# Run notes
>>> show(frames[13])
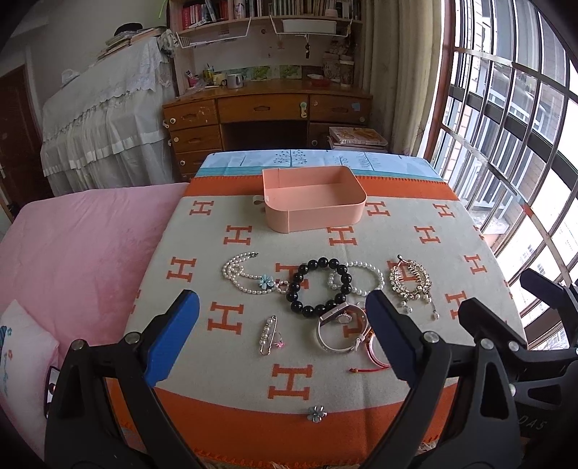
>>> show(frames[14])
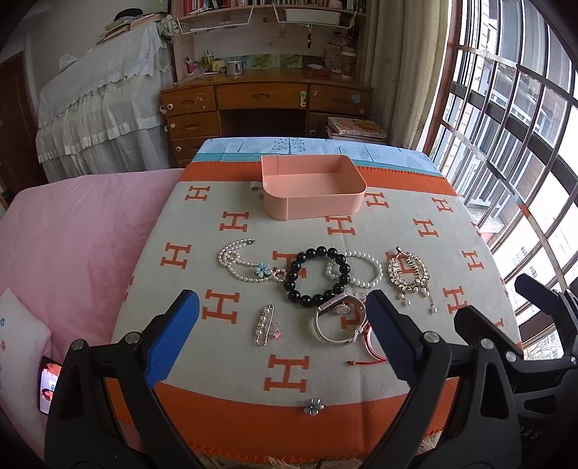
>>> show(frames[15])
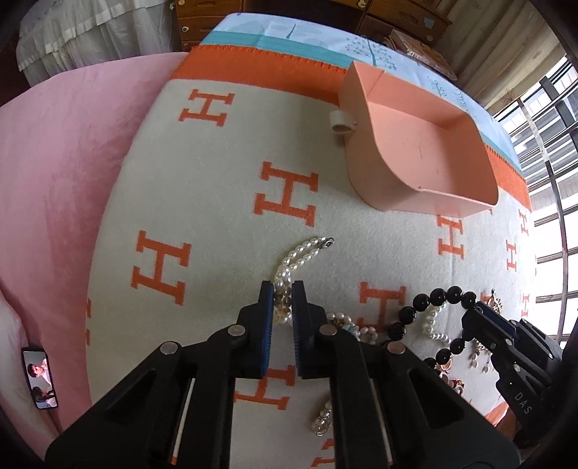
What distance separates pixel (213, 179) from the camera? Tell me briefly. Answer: About 14.9cm.
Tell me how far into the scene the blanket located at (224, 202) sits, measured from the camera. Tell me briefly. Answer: It's roughly 14.6cm from the lens.
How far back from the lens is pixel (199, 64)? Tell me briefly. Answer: It's about 17.8cm away.
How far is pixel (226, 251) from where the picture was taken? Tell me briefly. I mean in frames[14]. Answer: About 31.4cm.
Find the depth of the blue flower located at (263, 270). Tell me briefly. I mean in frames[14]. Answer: The blue flower located at (263, 270) sits about 29.7cm away.
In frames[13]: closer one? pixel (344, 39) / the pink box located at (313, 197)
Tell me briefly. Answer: the pink box located at (313, 197)
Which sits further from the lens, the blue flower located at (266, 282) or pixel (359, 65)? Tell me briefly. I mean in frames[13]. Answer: Pixel (359, 65) lies farther out.
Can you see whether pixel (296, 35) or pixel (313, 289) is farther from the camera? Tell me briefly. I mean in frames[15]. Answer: Pixel (296, 35) is farther.
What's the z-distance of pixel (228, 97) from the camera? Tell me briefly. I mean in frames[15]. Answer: I'd estimate 16.9cm.
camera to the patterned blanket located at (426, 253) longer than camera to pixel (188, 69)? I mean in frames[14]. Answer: nope
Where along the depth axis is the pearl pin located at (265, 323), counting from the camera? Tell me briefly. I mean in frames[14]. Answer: It's roughly 24.7cm from the lens.
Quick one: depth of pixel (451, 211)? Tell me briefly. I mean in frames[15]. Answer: About 15.5cm.
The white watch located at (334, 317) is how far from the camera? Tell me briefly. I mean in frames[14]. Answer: About 25.3cm.
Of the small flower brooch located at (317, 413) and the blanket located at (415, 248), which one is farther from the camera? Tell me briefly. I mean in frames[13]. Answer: The more distant is the blanket.
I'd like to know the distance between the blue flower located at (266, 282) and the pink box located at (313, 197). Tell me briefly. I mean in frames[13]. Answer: Around 20.3cm, point to point.
